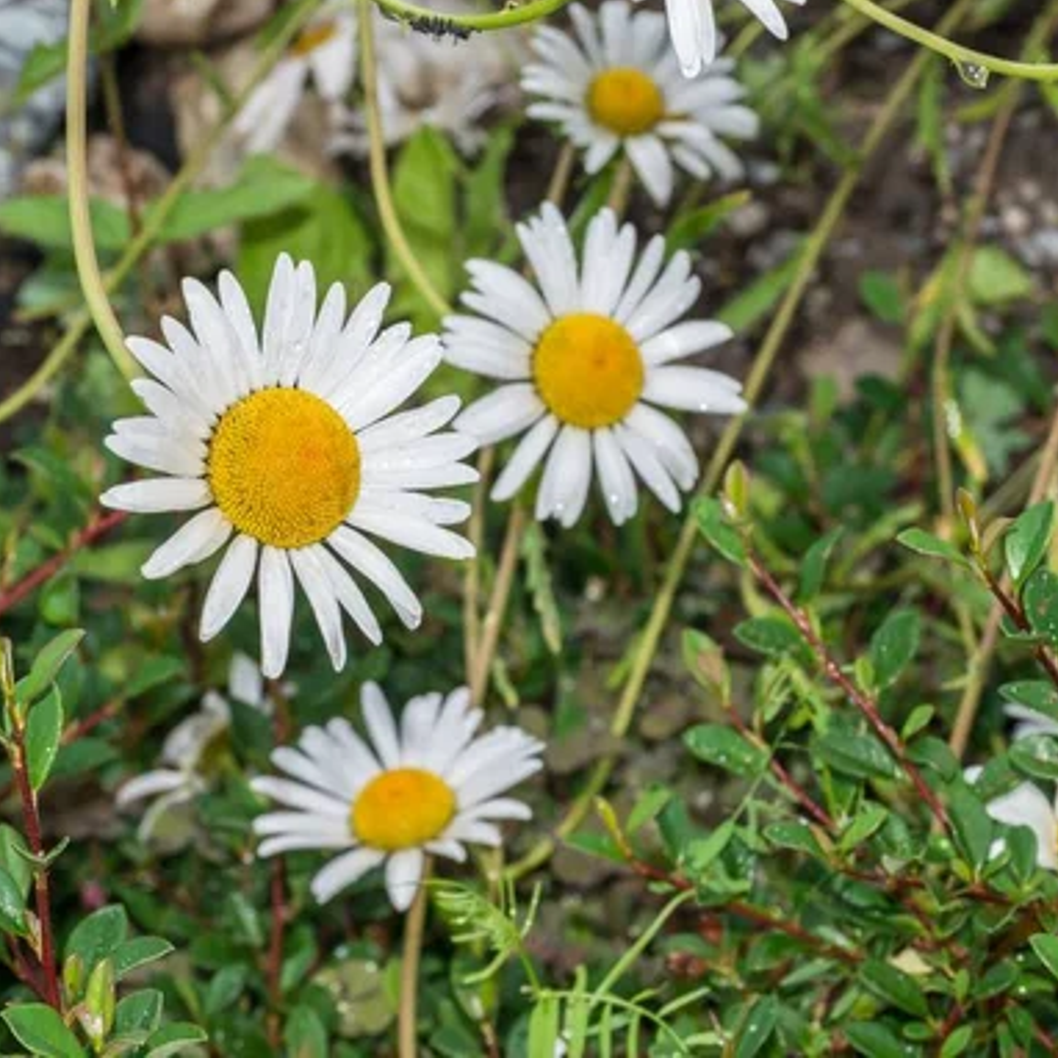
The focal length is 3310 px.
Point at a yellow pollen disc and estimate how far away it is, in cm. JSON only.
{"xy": [283, 466], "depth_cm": 36.6}
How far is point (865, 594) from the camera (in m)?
0.474
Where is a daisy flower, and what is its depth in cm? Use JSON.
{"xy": [292, 455], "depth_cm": 36.6}
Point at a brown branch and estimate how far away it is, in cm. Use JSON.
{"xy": [848, 688], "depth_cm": 37.8}
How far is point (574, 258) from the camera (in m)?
0.416
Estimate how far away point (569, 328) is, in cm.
41.4
